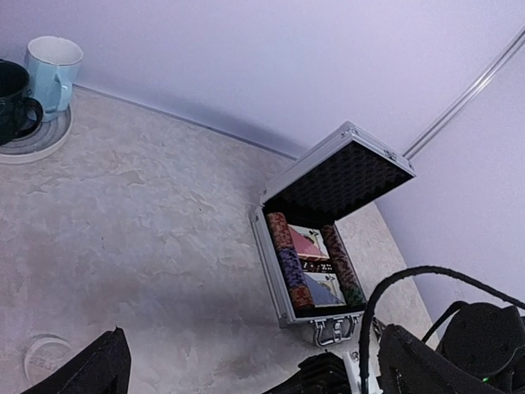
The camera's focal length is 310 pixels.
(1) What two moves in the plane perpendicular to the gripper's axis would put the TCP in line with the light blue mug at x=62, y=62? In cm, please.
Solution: 25.7 cm left; 10.6 cm up
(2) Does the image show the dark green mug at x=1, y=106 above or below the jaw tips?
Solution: Above
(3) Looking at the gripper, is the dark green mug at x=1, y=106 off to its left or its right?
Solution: Left
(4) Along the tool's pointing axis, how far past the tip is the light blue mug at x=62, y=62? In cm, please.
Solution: 32.5 cm
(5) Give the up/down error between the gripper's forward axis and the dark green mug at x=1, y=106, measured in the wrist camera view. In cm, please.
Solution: 6.8 cm up
